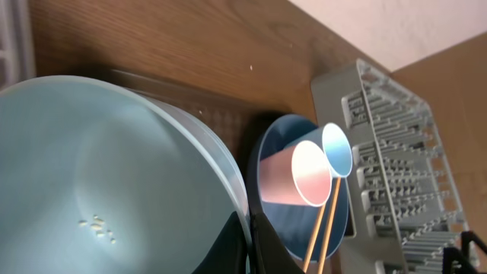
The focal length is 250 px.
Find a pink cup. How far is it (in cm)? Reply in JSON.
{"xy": [293, 179], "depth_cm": 26.5}
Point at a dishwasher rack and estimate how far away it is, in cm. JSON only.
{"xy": [409, 223], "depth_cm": 61.6}
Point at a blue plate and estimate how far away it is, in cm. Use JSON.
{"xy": [291, 218], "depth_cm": 36.9}
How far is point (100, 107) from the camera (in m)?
0.114
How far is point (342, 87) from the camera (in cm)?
47.0
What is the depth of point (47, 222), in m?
0.123
